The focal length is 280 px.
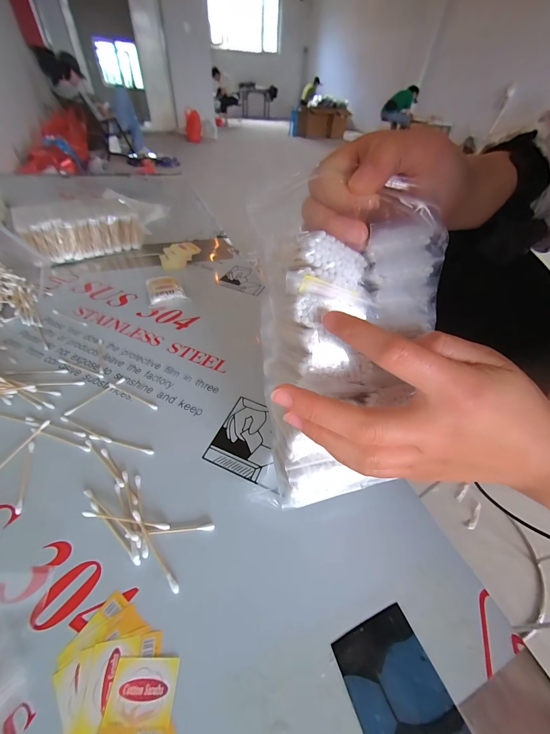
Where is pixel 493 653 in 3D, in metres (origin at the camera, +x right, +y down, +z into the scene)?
(0.157, 0.206, 0.199)

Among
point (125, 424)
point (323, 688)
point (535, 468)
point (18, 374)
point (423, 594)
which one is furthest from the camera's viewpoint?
point (18, 374)

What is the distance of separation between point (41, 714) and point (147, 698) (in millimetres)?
60

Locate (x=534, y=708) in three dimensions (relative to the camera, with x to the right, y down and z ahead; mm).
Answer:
(169, 223, 181)

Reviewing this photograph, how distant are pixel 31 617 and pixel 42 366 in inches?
10.90

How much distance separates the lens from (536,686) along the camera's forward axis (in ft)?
0.617

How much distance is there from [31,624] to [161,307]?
1.272ft

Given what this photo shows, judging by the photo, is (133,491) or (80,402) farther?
(80,402)

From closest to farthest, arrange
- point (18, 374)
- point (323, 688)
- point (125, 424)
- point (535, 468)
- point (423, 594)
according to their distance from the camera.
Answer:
point (535, 468) → point (323, 688) → point (423, 594) → point (125, 424) → point (18, 374)

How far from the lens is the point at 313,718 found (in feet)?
0.561

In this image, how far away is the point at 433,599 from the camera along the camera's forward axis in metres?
0.219

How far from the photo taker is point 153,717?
167 millimetres

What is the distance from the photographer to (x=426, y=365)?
13.5 centimetres

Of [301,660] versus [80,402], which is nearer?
[301,660]

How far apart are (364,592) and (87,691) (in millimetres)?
193

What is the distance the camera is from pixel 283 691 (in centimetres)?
17.8

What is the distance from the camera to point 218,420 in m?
0.318

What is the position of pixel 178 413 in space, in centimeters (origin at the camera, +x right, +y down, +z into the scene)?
(-11.1, 5.4, 32.1)

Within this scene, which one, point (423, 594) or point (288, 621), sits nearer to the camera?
point (288, 621)

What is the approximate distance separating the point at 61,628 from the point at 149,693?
0.076m

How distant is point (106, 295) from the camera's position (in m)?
0.489

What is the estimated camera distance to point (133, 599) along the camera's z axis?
0.204m

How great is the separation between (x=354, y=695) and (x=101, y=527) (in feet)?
0.723
